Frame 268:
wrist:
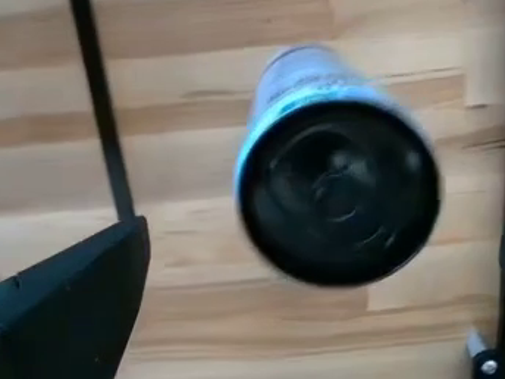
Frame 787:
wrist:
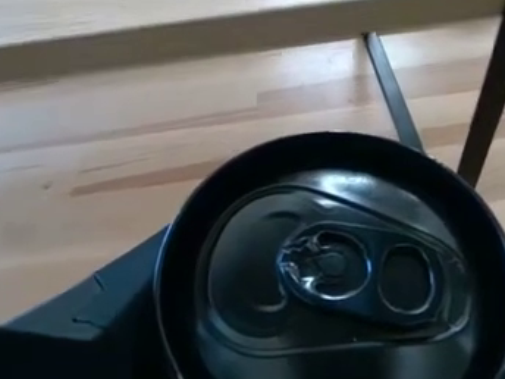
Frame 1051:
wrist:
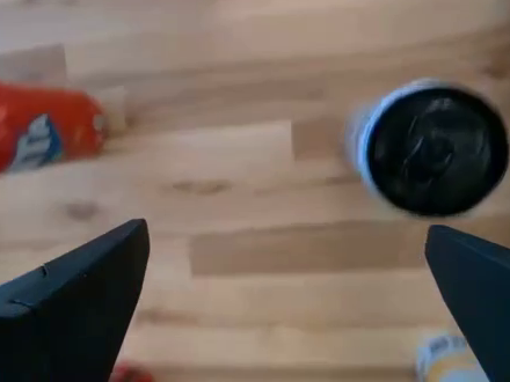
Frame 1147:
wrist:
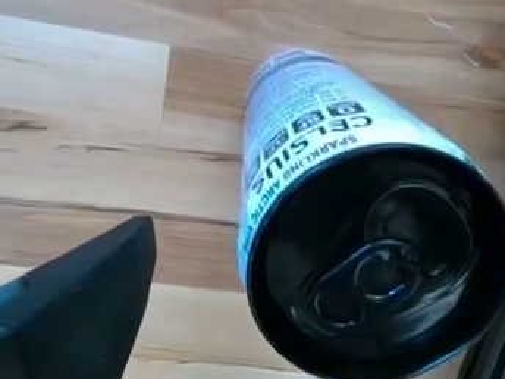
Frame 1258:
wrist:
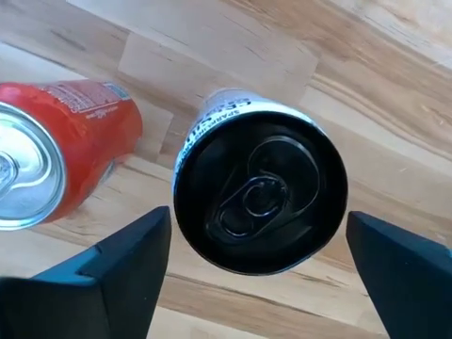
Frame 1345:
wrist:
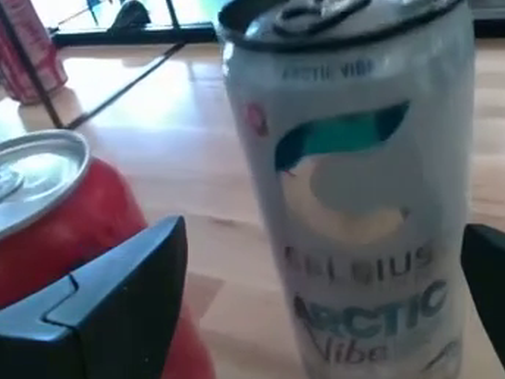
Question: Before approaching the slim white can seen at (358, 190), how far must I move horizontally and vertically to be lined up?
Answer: 4 millimeters to the right, then 13 millimeters up

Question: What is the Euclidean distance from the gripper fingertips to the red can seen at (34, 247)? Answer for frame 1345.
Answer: 75 millimeters

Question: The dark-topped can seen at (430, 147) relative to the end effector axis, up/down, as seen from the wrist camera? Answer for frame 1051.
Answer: 14 millimeters up

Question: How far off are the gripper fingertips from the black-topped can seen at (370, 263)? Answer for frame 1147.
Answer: 16 millimeters

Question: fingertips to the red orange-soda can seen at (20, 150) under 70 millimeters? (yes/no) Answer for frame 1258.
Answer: no

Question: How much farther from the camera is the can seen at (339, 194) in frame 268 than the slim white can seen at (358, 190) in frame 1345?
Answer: 25 millimeters

